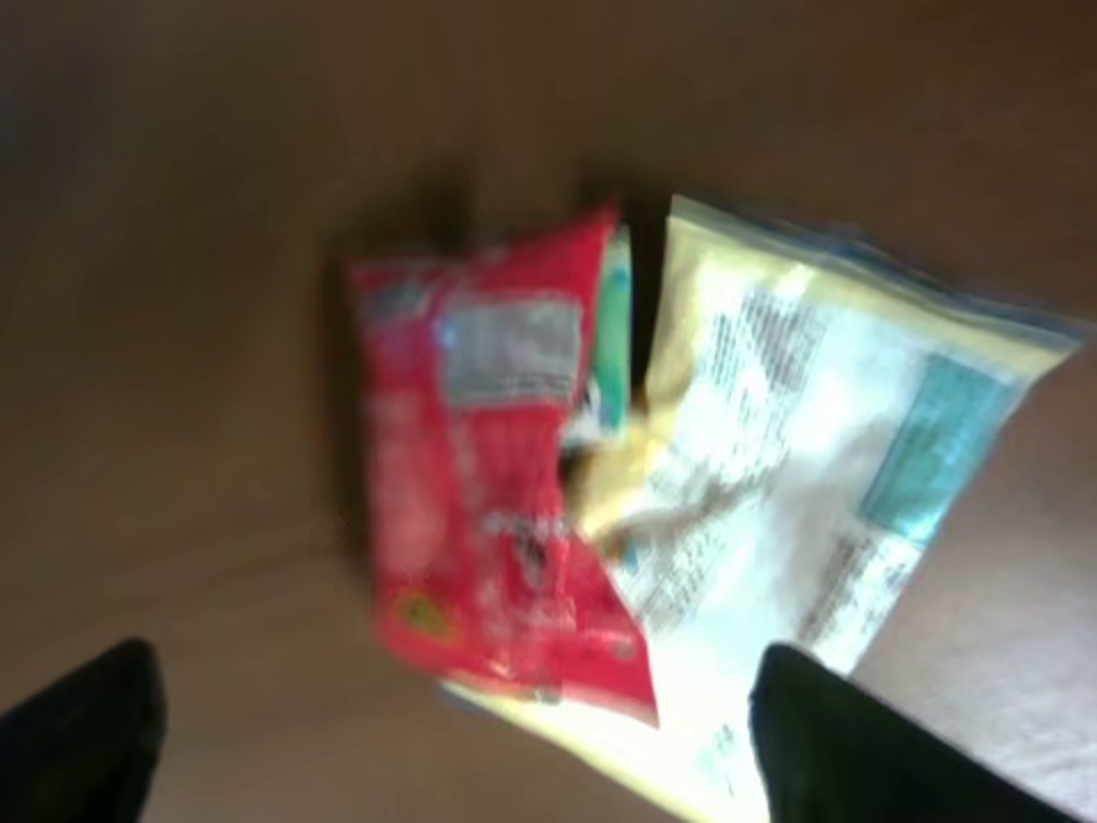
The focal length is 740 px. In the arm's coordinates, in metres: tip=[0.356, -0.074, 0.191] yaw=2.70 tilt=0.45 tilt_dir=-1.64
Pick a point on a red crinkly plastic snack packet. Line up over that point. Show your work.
Red crinkly plastic snack packet: at (499, 609)
Spot straight below the gripper: (526, 529)
Gap right in the image ≈ -0.009 m
Gap up in the image ≈ -0.028 m
Image right, in the arm's axes = (cos(yaw), sin(yaw)) = (cos(2.70), sin(2.70)) = (-0.904, 0.427)
Image up, in the arm's axes = (-sin(yaw), cos(yaw)) = (-0.427, -0.904)
Move = gap right × image right + gap up × image up = -0.009 × (-0.904, 0.427) + (-0.028) × (-0.427, -0.904) = (0.020, 0.021) m
New position = tip + move = (0.356, -0.074) + (0.020, 0.021) = (0.376, -0.053) m
Distance to move = √(0.020² + 0.021²) = 0.029 m
Already lined up (within 0.02 m)? 0.029 ≥ 0.02, so no
